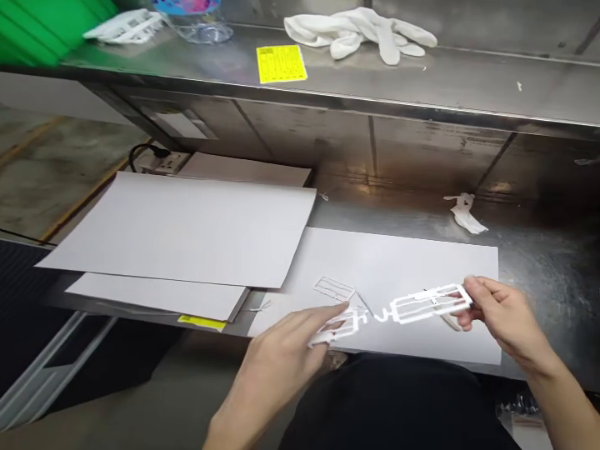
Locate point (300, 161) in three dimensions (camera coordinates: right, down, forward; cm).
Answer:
(0.9, -21.5, 71.9)

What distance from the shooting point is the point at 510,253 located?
1.598ft

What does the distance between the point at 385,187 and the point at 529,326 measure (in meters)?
0.540

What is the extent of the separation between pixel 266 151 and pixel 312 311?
548 mm

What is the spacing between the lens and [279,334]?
287mm

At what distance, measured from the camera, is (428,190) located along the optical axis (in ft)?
2.049

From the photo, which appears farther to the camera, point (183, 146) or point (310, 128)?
point (183, 146)

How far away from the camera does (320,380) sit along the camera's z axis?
0.503 meters

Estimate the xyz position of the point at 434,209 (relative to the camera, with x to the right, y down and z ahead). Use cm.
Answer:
(32.4, -5.4, 59.3)

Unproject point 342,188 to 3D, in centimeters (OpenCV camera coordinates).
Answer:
(11.2, -13.0, 70.7)

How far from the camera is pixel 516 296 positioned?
23.5 centimetres

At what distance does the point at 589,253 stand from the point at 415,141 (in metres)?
0.544

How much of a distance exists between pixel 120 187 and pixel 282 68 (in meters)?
0.625

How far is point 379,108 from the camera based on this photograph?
292mm

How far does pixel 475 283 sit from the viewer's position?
0.252 m

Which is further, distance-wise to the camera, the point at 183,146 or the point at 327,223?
the point at 183,146

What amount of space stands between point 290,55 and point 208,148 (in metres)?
0.503

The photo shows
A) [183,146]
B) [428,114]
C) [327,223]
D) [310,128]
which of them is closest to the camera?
[428,114]

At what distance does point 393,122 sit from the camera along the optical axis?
0.473 meters

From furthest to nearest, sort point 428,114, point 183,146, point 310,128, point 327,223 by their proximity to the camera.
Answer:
point 183,146 > point 327,223 > point 310,128 > point 428,114

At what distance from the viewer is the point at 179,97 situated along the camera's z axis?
0.631 meters

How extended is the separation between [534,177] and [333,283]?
624mm

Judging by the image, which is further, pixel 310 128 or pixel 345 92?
pixel 310 128
